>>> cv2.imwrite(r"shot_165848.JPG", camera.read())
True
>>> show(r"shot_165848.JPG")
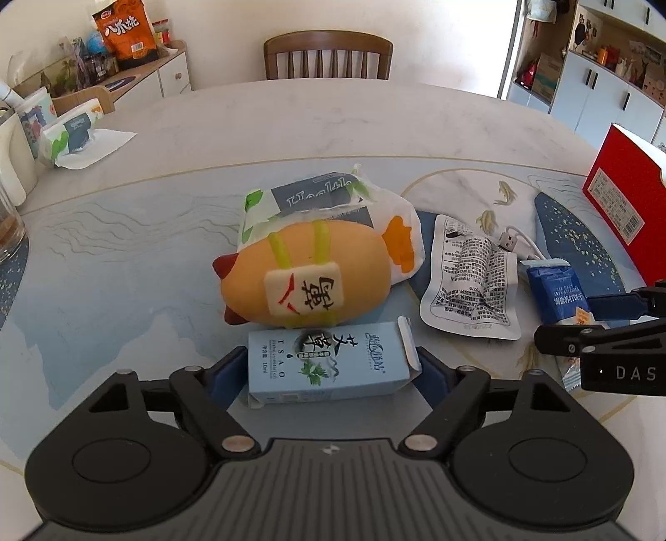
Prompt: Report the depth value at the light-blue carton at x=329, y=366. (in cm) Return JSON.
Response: {"result_cm": 12.4}

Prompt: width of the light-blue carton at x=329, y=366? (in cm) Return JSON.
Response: {"result_cm": 3.1}

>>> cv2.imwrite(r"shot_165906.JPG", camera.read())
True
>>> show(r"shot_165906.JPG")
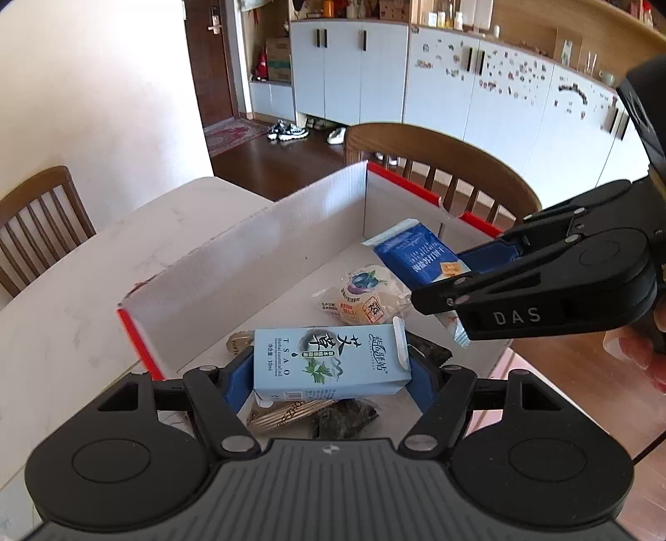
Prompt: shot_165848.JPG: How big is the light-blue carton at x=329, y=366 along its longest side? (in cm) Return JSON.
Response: {"result_cm": 7.1}

